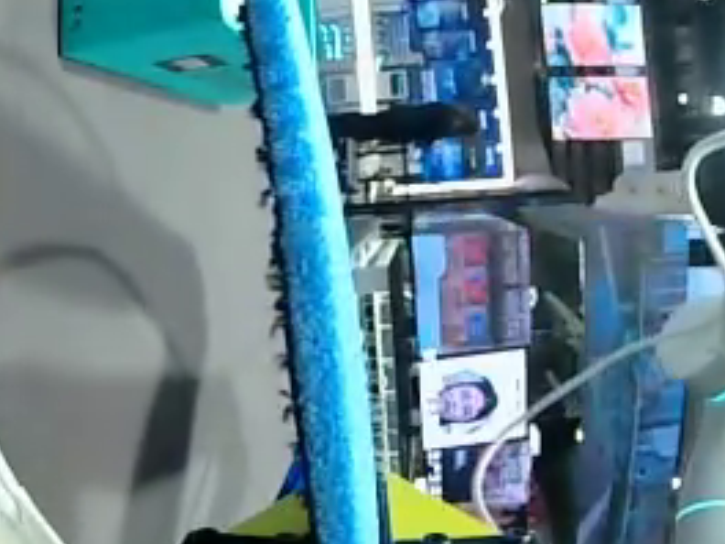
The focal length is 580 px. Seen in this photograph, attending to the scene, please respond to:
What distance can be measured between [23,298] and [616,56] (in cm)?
671.5

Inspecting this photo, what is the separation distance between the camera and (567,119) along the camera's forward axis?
5.945 metres

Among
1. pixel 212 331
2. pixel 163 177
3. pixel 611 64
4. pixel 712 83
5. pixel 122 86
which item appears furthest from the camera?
pixel 611 64

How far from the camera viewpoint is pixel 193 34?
0.391m

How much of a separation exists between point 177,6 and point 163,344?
0.330 meters

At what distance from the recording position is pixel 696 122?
540.7 centimetres

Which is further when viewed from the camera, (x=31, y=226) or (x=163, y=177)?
(x=163, y=177)

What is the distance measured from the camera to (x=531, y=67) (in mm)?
6022

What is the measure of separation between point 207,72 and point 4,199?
0.263 metres

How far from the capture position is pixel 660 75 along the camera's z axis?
5.560 metres

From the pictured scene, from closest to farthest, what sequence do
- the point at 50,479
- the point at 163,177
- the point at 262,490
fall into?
the point at 50,479 → the point at 163,177 → the point at 262,490

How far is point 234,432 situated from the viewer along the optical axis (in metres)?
0.737

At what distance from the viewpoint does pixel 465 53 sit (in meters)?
6.045

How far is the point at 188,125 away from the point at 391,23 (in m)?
5.974

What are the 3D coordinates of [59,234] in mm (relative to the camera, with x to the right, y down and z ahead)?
(-228, -27, 393)

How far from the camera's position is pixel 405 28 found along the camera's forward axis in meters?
6.028

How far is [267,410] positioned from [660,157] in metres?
6.024

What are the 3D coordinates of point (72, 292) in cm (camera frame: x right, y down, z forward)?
(-22.3, 1.6, 40.8)

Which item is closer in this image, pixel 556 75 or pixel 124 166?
pixel 124 166

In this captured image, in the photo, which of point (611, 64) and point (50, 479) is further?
point (611, 64)

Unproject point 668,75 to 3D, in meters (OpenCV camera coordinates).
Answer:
(3.339, -2.164, 5.490)

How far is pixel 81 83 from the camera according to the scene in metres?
0.419

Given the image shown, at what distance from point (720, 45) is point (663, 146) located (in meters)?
1.330
